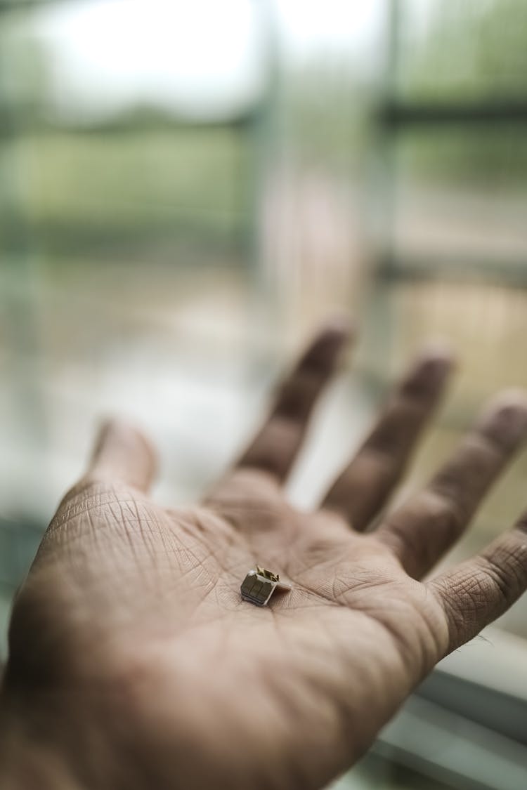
Question: depth of the small metal object @ (x=261, y=586)
Answer: 22.6 cm

Question: Distance, point (x=69, y=542) to the small metal object @ (x=261, y=586)?
Answer: 4.3 cm

Question: Depth of point (x=69, y=542) from the viewer?
Answer: 22.6 cm

Question: Along the viewing direction, how far away is point (x=417, y=147)?
Answer: 33.5 cm

Question: If I'm looking through this camera, how far away is point (x=366, y=630)?
Answer: 21.1 cm

Question: Please report the distance between the lens and point (x=49, y=646).
Answer: 21.2 cm

